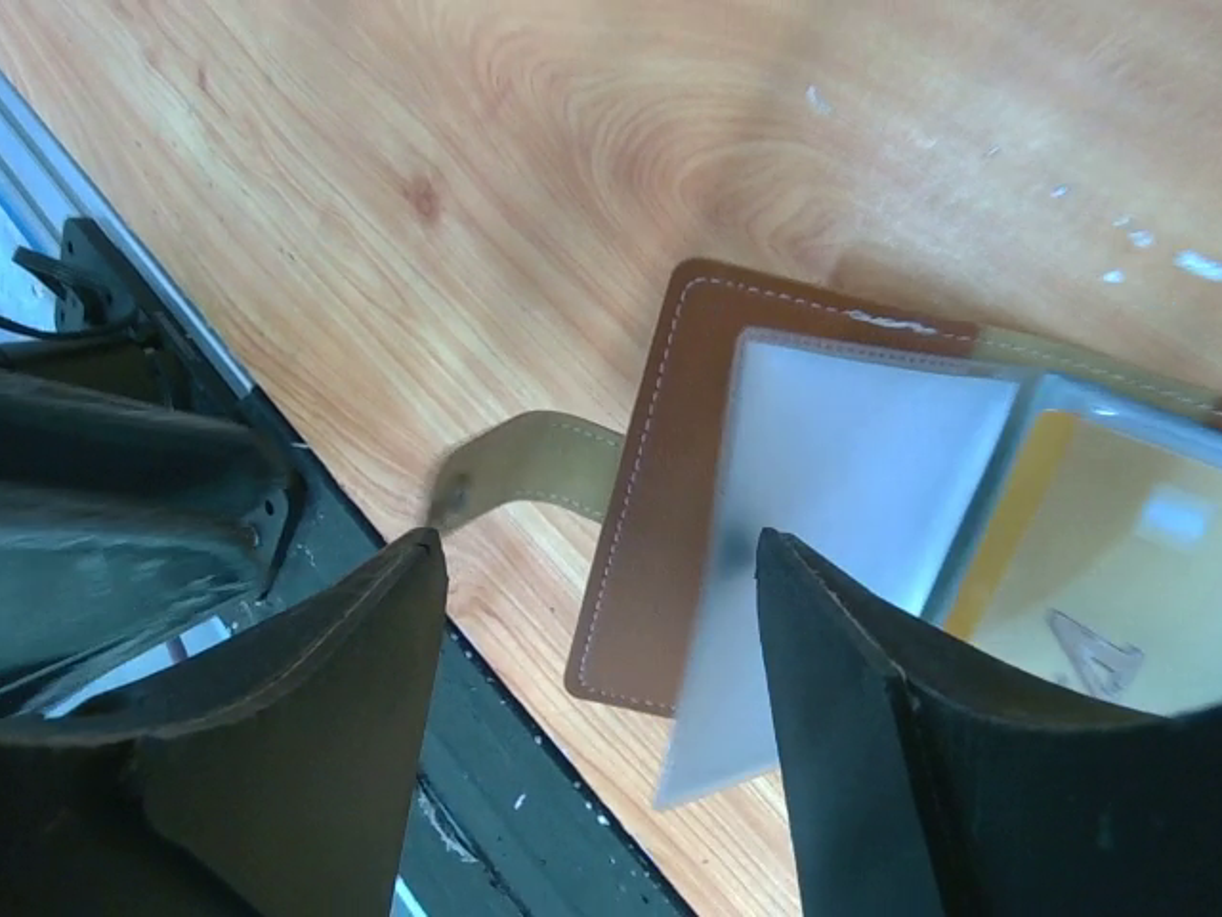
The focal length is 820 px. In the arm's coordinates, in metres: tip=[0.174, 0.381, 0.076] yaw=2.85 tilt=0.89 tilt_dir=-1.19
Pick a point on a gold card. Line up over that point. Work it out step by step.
Gold card: pixel (1165, 583)
Spot straight below the gripper: (630, 525)
Error right in the image ≈ 0.088 m
Error up in the image ≈ -0.003 m
Image right, in the arm's axes = (cos(yaw), sin(yaw)) = (cos(2.85), sin(2.85)) = (-0.958, 0.287)
Image up, in the arm's axes = (-sin(yaw), cos(yaw)) = (-0.287, -0.958)
Move = error right × image right + error up × image up = 0.088 × (-0.958, 0.287) + (-0.003) × (-0.287, -0.958) = (-0.083, 0.028) m
Goal = tip + move = (0.174, 0.381) + (-0.083, 0.028) = (0.091, 0.409) m
Length of the move = √((-0.083)² + 0.028²) = 0.088 m
Lined up before moving (within 0.02 m)? 0.088 ≥ 0.02, so no
